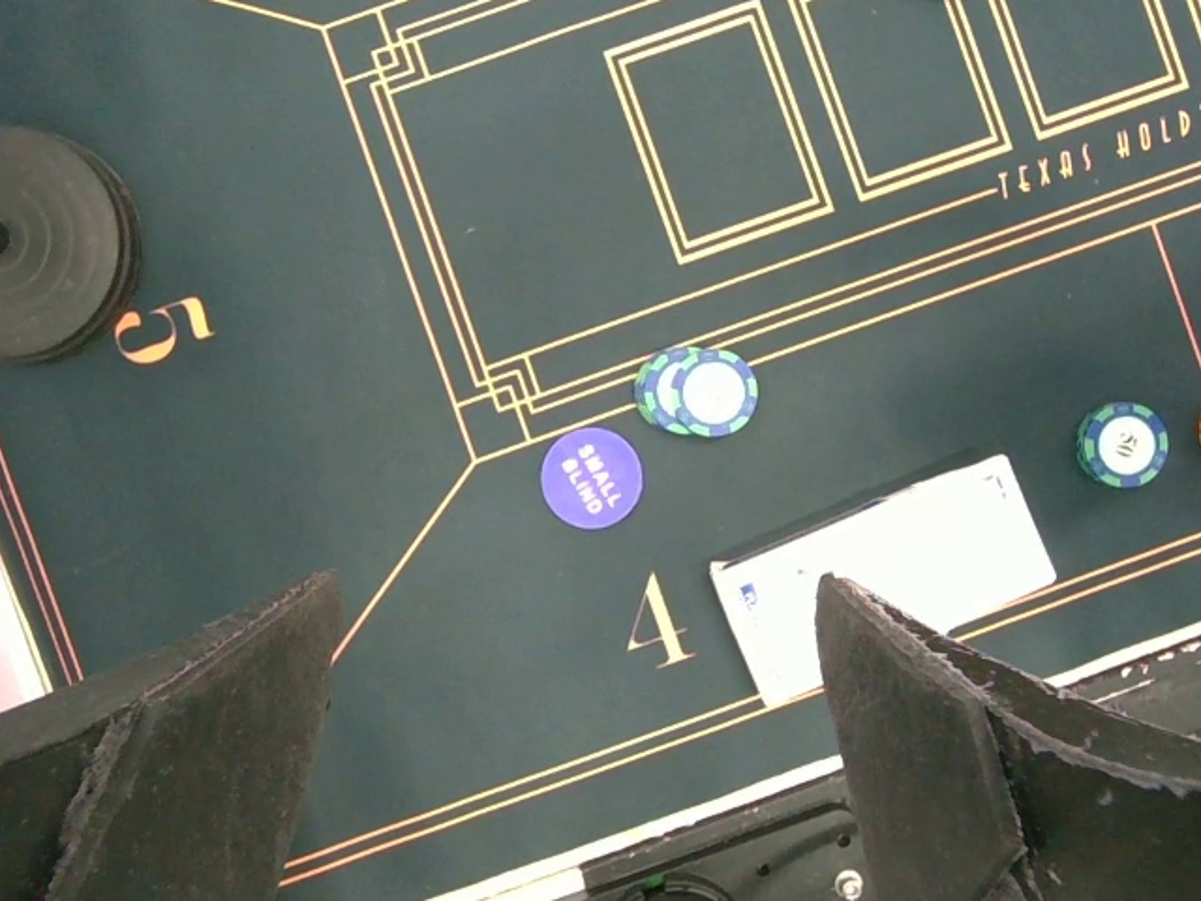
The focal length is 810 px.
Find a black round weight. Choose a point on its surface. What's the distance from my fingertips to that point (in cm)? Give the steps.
Where the fingertips would meet: pixel (577, 590), depth ≈ 14.8 cm
Black round weight: pixel (14, 305), depth ≈ 36.2 cm
Forward = object depth - fingertip depth = 36.2 - 14.8 = 21.4 cm
Right of the fingertips ≈ -26.8 cm
Down from the fingertips ≈ -9.4 cm
Distance = sqrt(forward^2 + right^2 + down^2) = sqrt(21.4^2 + (-26.8)^2 + (-9.4)^2) = 35.6 cm
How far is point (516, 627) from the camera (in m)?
0.38
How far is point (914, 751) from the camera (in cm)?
9.9
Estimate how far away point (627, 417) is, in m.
0.38
